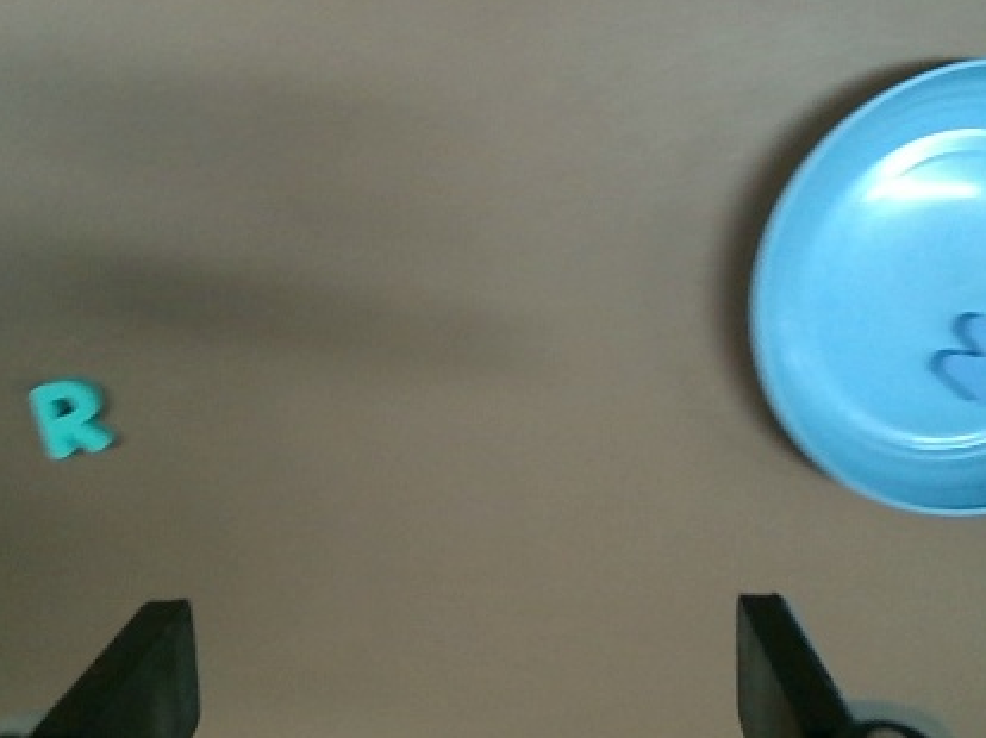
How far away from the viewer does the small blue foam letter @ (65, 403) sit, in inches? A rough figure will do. about 16 inches
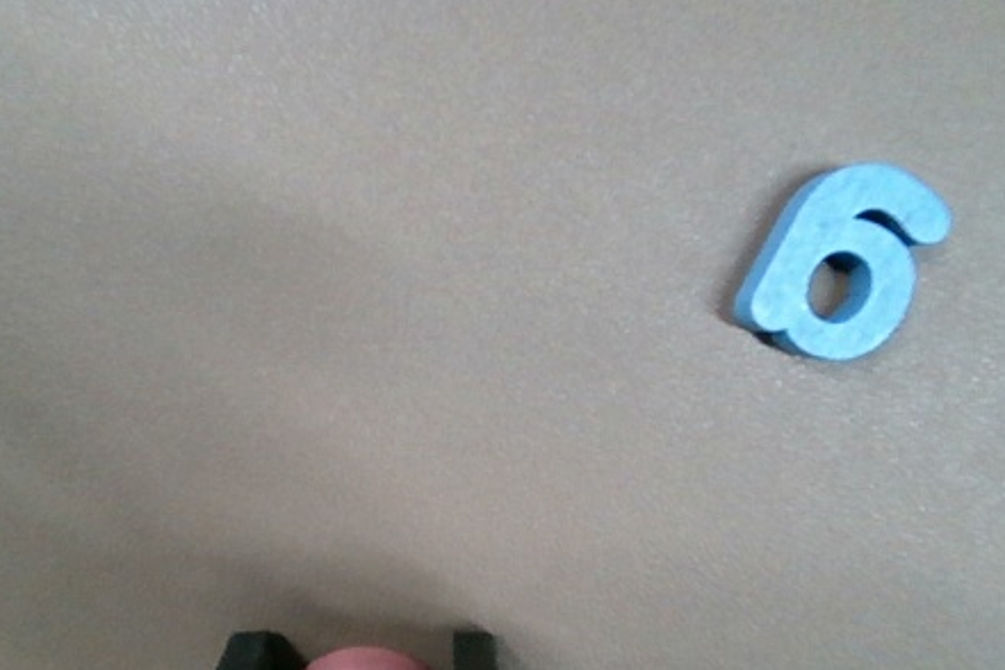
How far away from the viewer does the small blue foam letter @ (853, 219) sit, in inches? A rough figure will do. about 6 inches
